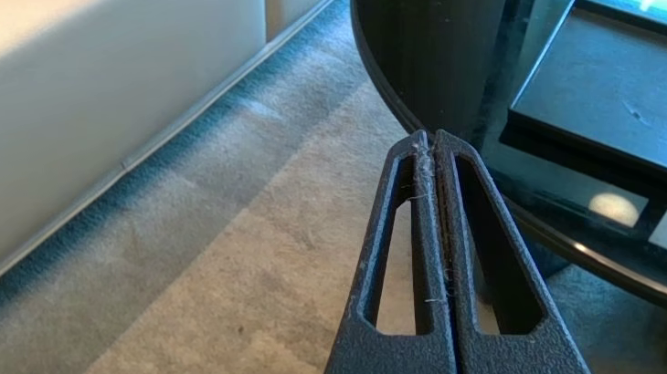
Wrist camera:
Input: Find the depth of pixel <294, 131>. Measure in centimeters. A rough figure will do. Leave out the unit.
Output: 120
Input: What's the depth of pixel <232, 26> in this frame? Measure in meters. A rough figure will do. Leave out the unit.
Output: 1.04
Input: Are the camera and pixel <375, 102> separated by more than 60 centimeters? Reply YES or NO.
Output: YES
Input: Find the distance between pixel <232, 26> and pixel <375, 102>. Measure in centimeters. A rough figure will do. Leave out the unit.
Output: 36
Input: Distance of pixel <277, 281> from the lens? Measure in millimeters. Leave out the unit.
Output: 959
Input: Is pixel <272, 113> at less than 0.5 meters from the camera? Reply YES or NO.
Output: NO
